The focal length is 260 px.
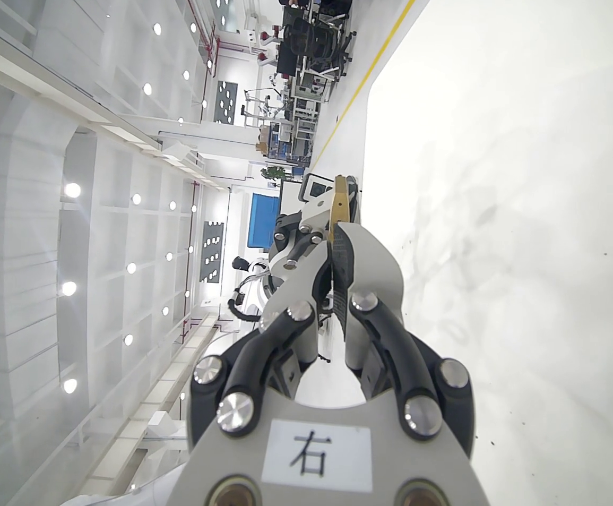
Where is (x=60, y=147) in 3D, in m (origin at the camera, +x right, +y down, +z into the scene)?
(-2.885, -1.231, 2.902)

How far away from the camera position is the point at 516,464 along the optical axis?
16.8cm

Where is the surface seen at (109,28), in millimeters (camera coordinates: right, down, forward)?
(-2675, -3014, 3163)

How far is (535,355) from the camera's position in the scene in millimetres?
160

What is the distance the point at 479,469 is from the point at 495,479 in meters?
0.02

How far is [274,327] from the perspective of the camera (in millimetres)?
83

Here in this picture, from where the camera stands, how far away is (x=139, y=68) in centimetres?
394.8

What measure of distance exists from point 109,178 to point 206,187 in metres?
2.83

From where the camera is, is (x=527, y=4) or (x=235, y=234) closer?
(x=527, y=4)

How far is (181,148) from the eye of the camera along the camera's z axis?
4776mm

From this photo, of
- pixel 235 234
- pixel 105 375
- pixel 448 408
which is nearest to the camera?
pixel 448 408

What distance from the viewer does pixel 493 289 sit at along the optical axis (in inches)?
7.77

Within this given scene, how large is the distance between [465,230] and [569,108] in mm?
118

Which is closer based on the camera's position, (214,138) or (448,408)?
(448,408)

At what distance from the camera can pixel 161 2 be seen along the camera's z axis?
409.5cm

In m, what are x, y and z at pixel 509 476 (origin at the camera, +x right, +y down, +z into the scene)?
(0.151, 0.167, 0.173)

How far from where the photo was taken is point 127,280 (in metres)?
4.61

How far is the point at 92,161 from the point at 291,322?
4.61 m

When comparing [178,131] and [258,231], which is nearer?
[258,231]

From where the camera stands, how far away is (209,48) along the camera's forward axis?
231.59 inches

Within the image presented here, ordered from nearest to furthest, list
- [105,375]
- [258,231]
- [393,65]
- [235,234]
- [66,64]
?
[393,65]
[258,231]
[66,64]
[105,375]
[235,234]

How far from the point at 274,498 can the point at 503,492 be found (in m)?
0.25

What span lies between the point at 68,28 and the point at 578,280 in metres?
4.57
